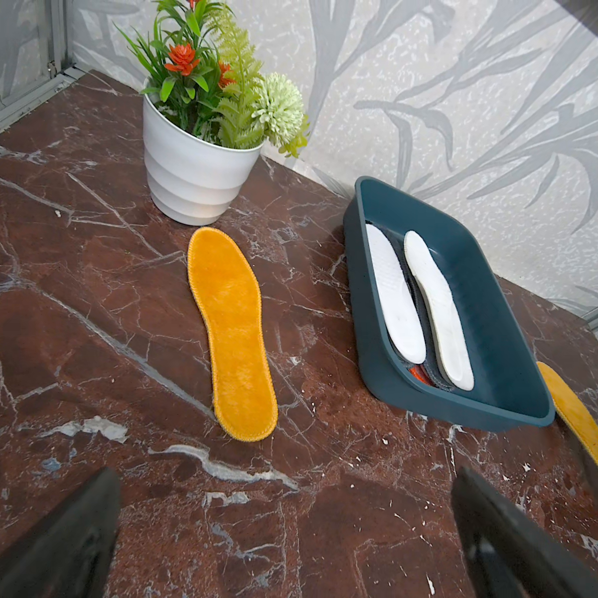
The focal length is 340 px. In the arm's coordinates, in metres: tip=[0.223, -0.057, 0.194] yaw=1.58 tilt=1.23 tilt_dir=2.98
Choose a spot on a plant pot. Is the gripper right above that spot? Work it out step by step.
Plant pot: pixel (199, 173)
Spot straight below the gripper: (165, 557)
Offset right in the picture ≈ -0.049 m, ignoring height (the point only appears right of the landing spot because of the viewpoint)
Offset up in the picture ≈ 0.284 m
Picture right, in the arm's axes = (cos(yaw), sin(yaw)) = (cos(1.58), sin(1.58)) = (-0.009, 1.000)
Picture up, in the arm's axes = (-sin(yaw), cos(yaw)) = (-1.000, -0.009)
Move = offset right × picture right + offset up × picture up = -0.049 × (-0.009, 1.000) + 0.284 × (-1.000, -0.009) = (-0.284, -0.052) m
New position = tip + move = (0.223, -0.057) + (-0.284, -0.052) = (-0.061, -0.109) m
Distance to move = √((-0.284)² + (-0.052)²) = 0.289 m
Lined up (within 0.02 m)? 0.289 ≥ 0.02, so no
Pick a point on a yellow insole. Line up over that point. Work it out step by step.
Yellow insole: pixel (223, 281)
Spot straight below the gripper: (165, 557)
Offset right in the picture ≈ 0.006 m
Offset up in the picture ≈ 0.232 m
Picture right, in the arm's axes = (cos(yaw), sin(yaw)) = (cos(1.58), sin(1.58)) = (-0.009, 1.000)
Picture up, in the arm's axes = (-sin(yaw), cos(yaw)) = (-1.000, -0.009)
Move = offset right × picture right + offset up × picture up = 0.006 × (-0.009, 1.000) + 0.232 × (-1.000, -0.009) = (-0.232, 0.004) m
New position = tip + move = (0.223, -0.057) + (-0.232, 0.004) = (-0.009, -0.053) m
Distance to move = √((-0.232)² + 0.004²) = 0.232 m
Already lined up (within 0.02 m)? 0.232 ≥ 0.02, so no
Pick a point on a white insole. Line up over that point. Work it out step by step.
White insole: pixel (402, 320)
Spot straight below the gripper: (165, 557)
Offset right in the picture ≈ 0.211 m
Offset up in the picture ≈ 0.215 m
Picture right, in the arm's axes = (cos(yaw), sin(yaw)) = (cos(1.58), sin(1.58)) = (-0.009, 1.000)
Picture up, in the arm's axes = (-sin(yaw), cos(yaw)) = (-1.000, -0.009)
Move = offset right × picture right + offset up × picture up = 0.211 × (-0.009, 1.000) + 0.215 × (-1.000, -0.009) = (-0.217, 0.209) m
New position = tip + move = (0.223, -0.057) + (-0.217, 0.209) = (0.006, 0.152) m
Distance to move = √((-0.217)² + 0.209²) = 0.301 m
Already lined up (within 0.02 m)? 0.301 ≥ 0.02, so no
